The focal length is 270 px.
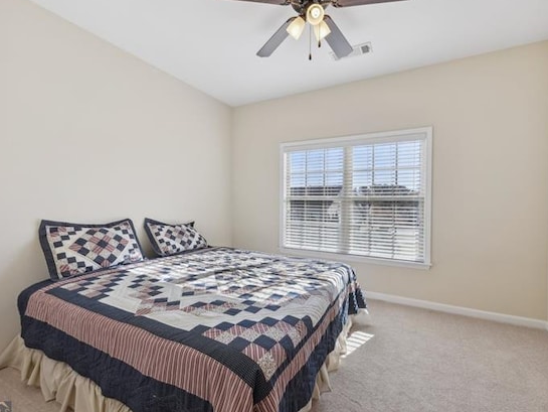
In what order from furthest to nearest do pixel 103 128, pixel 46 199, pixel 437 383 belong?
1. pixel 103 128
2. pixel 46 199
3. pixel 437 383

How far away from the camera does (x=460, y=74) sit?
2.84 meters

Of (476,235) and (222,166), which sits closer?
(476,235)

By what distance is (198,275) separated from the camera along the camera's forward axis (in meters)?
2.11

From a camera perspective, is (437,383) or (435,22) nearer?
(437,383)

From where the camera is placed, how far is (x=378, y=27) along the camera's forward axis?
7.68ft

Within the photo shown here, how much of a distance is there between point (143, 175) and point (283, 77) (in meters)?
2.01

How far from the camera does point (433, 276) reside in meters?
2.98

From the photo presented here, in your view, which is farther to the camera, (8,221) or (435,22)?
(435,22)

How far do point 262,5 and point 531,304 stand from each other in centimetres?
361

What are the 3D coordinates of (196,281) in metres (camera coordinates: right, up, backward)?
(-0.57, -0.56, -1.96)

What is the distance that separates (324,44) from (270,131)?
5.04 feet

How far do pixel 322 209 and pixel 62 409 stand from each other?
3065 mm

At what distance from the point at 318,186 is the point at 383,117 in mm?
1159

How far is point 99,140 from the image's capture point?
250 cm

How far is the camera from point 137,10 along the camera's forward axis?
215cm

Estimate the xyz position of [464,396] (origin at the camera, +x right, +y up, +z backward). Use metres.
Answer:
(1.18, -1.18, -1.67)

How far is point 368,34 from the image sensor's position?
8.01 feet

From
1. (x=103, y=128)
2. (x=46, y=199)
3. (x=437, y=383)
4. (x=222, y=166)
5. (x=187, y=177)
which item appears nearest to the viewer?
(x=437, y=383)

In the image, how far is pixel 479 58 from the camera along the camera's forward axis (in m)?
2.75

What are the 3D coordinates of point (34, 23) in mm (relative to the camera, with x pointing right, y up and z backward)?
(-1868, 1418, -2064)

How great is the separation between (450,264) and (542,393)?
1.34 metres

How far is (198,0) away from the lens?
204cm
